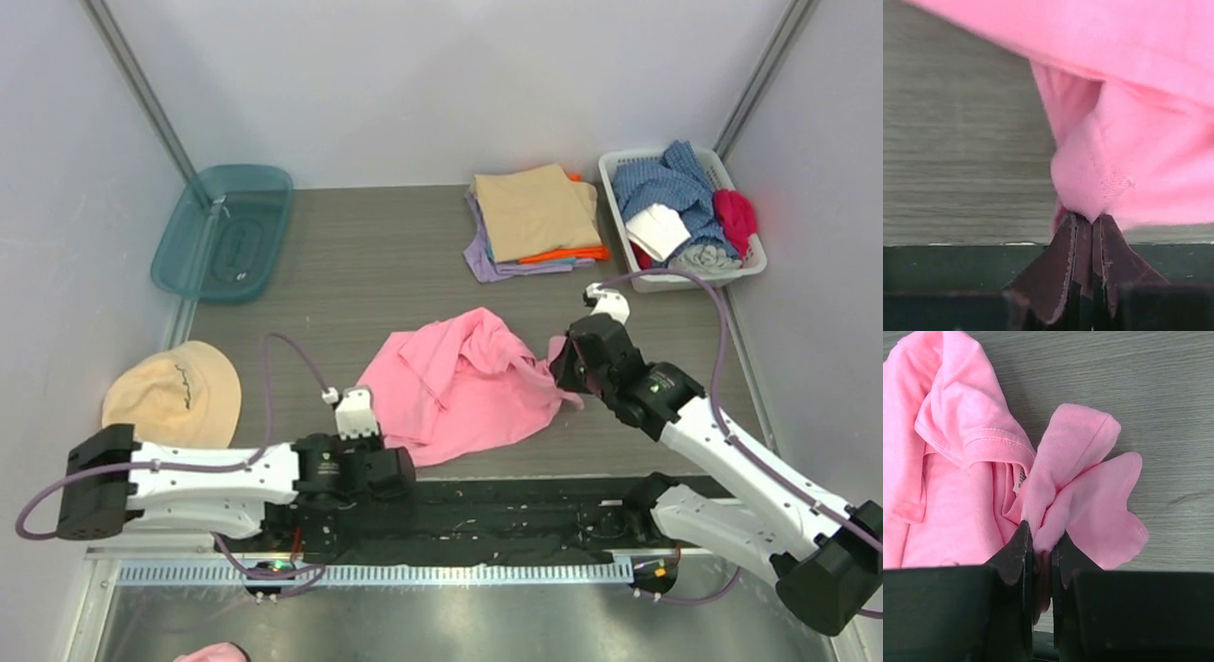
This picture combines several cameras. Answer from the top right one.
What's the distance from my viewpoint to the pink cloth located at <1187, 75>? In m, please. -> 0.166
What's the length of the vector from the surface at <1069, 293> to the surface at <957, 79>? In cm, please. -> 12.0
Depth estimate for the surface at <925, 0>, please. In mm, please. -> 164
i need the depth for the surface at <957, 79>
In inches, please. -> 7.0
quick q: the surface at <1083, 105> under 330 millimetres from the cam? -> Yes
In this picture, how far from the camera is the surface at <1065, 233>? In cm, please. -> 12.3
